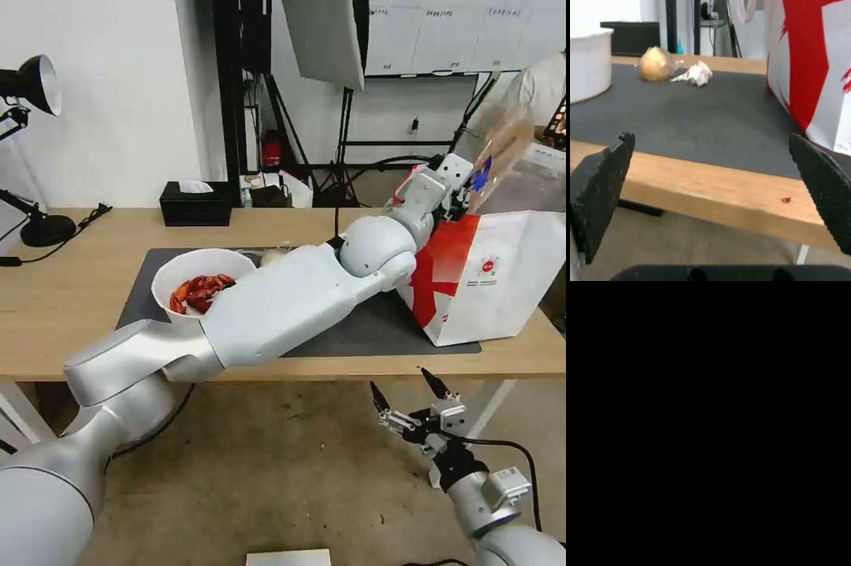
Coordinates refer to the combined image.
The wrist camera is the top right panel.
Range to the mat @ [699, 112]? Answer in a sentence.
The camera is separated from the mat @ [699, 112] by 34.3cm.
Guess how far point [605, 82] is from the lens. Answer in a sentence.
The distance from the camera to point [605, 82] comes out to 40.1cm.
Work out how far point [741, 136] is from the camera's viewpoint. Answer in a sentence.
Point [741, 136] sits 28.4cm from the camera.
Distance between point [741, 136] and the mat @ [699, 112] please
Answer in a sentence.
The distance of point [741, 136] from the mat @ [699, 112] is about 9.4cm.
